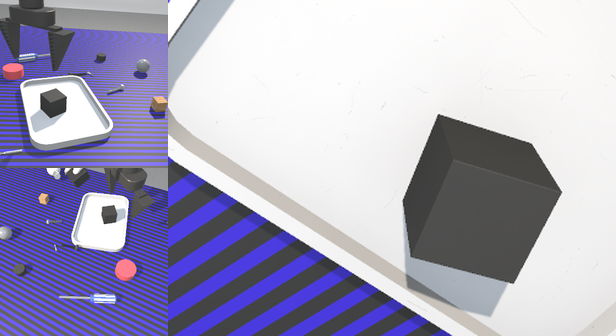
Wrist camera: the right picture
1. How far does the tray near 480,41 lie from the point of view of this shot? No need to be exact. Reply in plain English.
Approximately 0.23 m.
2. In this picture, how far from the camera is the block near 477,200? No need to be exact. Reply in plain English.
Close to 0.21 m.
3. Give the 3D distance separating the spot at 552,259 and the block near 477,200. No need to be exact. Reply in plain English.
Roughly 0.08 m.
